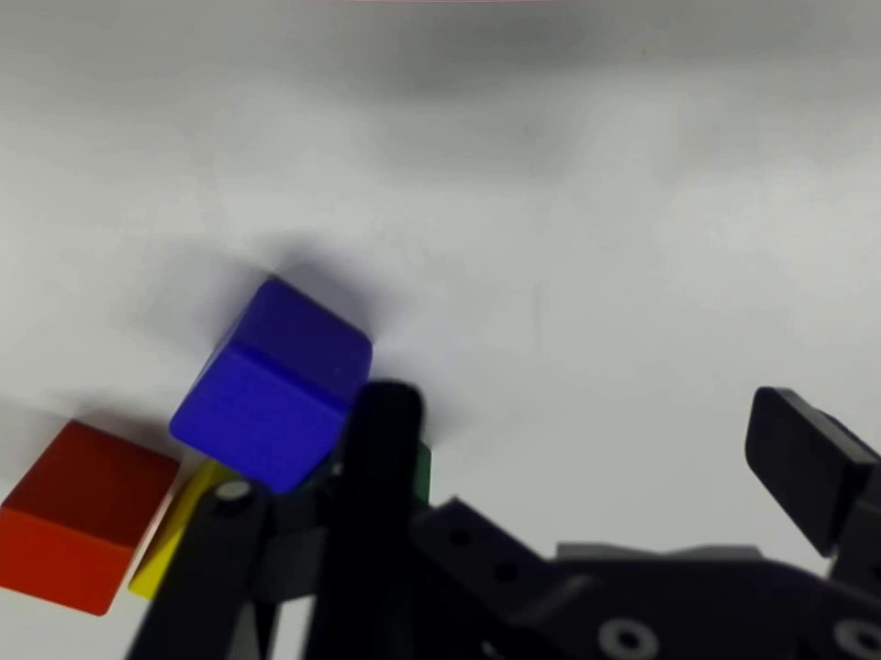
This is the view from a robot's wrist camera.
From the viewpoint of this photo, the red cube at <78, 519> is 24.4 centimeters away.
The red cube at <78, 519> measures 5.1 centimeters across.
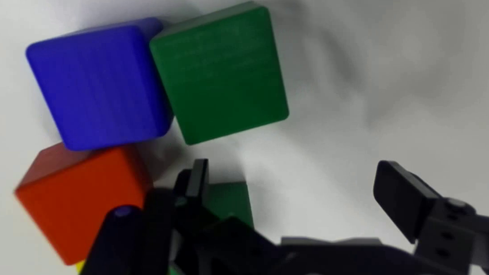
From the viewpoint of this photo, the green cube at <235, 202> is 19.3 centimeters away.
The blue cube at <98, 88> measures 5.0 centimeters across.
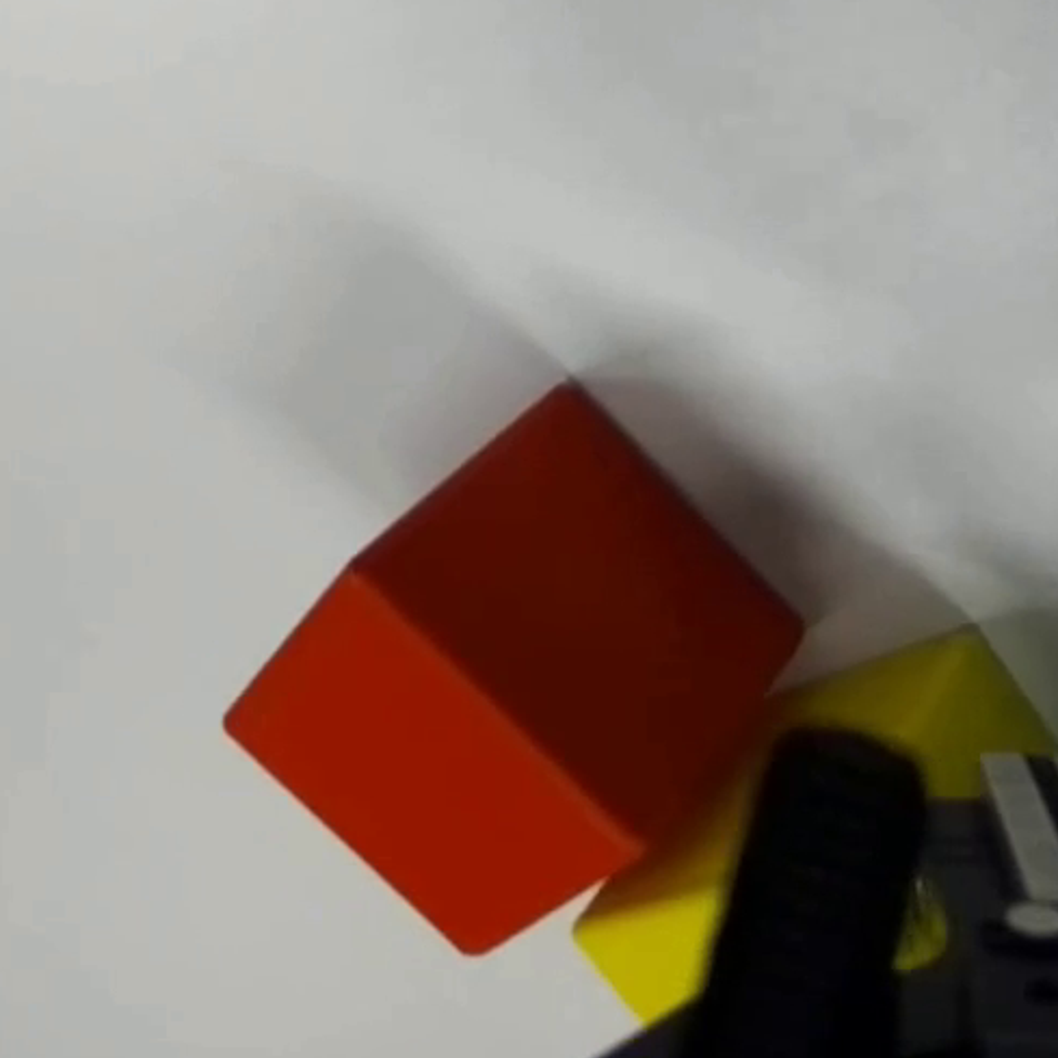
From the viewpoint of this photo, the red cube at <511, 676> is 18.3 centimeters away.
